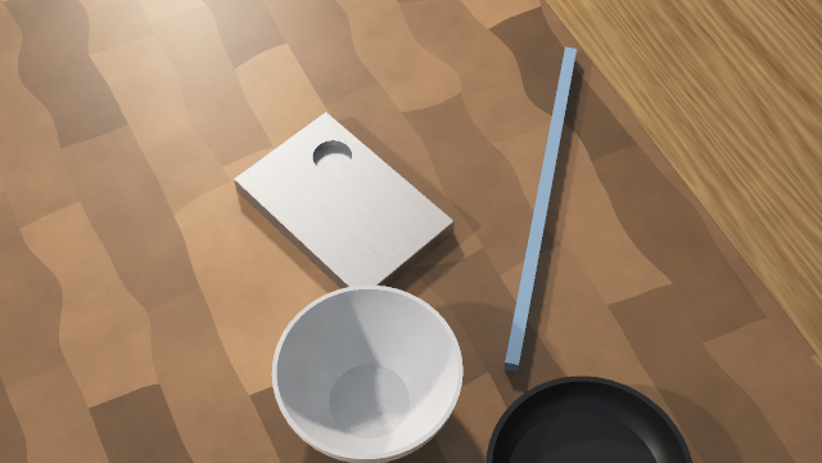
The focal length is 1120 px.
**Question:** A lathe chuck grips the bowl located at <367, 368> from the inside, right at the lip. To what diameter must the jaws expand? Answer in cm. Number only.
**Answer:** 10.0

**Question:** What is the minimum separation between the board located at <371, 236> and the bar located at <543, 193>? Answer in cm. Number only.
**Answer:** 4.8

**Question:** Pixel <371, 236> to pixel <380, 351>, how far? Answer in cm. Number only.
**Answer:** 7.8

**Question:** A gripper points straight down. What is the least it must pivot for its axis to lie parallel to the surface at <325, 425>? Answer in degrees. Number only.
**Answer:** 46

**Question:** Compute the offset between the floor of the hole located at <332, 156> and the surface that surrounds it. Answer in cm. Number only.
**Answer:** 0.6

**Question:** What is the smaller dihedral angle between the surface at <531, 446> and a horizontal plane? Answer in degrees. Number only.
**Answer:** 0

